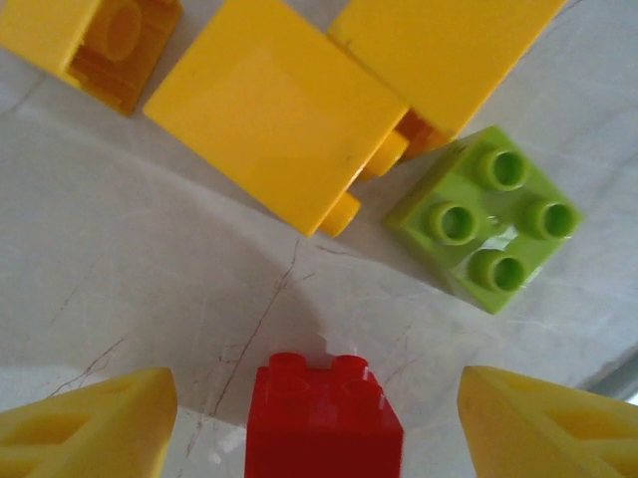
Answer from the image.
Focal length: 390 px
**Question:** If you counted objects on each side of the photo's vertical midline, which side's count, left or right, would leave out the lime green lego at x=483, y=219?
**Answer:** left

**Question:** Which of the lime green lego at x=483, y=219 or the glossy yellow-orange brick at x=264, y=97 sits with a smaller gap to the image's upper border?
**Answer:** the glossy yellow-orange brick

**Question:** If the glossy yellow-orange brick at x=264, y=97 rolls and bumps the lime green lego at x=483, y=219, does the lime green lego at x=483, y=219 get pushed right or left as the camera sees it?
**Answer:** right

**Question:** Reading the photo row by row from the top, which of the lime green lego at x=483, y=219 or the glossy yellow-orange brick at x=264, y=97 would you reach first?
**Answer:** the glossy yellow-orange brick

